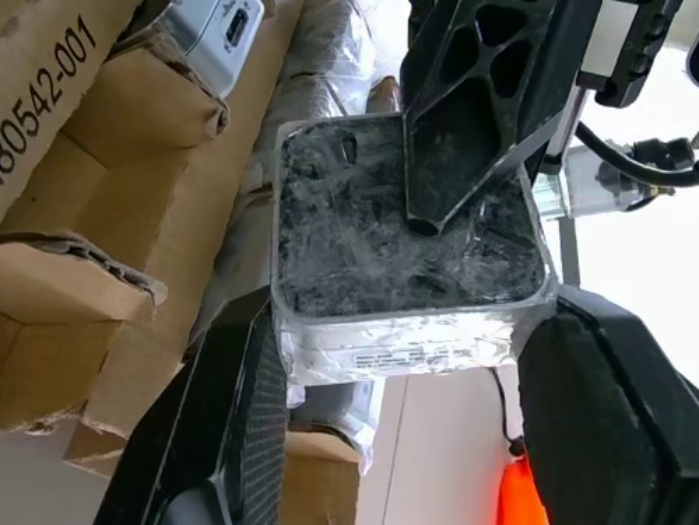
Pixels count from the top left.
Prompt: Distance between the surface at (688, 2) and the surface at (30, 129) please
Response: 140 millimetres

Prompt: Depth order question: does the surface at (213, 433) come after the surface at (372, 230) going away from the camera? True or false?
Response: False

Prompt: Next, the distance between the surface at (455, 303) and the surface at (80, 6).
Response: 96 millimetres

